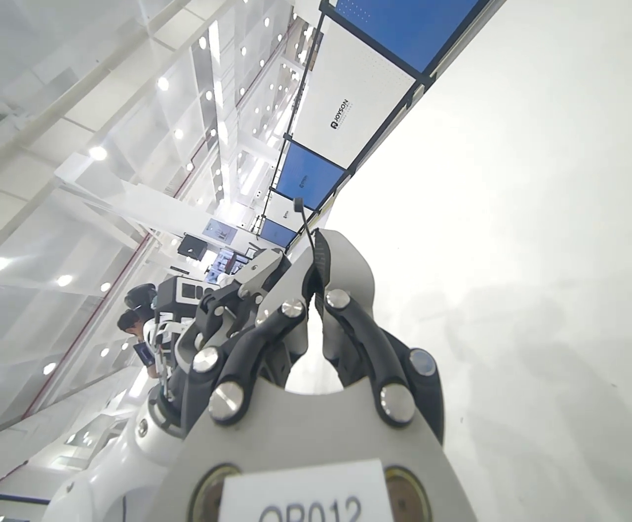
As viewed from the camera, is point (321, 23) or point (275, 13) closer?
point (321, 23)

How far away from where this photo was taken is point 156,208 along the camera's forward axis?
17.202 feet

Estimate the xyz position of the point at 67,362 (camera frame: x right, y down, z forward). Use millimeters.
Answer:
(-6829, 3011, 5894)

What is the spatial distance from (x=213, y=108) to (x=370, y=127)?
22.777ft

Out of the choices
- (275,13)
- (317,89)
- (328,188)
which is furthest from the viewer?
(275,13)

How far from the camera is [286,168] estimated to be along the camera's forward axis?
11.615ft

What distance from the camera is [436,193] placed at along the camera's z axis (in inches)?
9.17

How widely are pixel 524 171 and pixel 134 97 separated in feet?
24.435

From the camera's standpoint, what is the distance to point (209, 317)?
0.182 meters

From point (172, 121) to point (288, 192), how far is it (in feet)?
16.399

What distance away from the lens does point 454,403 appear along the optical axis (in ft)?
0.430

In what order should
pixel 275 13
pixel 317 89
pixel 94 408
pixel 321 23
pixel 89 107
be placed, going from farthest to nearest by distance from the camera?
pixel 275 13
pixel 94 408
pixel 89 107
pixel 317 89
pixel 321 23

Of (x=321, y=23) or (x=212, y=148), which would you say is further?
(x=212, y=148)

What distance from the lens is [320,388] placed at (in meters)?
0.288

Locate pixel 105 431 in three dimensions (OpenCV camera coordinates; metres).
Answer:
(-5.578, 4.686, 5.674)

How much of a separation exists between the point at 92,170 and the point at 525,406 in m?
6.870

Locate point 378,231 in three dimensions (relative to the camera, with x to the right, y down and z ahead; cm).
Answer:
(8.6, -2.9, 32.1)

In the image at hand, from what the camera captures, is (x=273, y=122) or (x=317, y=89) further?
(x=273, y=122)

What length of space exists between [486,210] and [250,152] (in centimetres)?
838.3

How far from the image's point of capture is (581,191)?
0.118 meters

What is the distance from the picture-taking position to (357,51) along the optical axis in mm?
1963

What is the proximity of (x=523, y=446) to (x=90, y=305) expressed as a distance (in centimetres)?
933.3

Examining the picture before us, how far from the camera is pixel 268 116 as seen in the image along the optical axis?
7610 mm
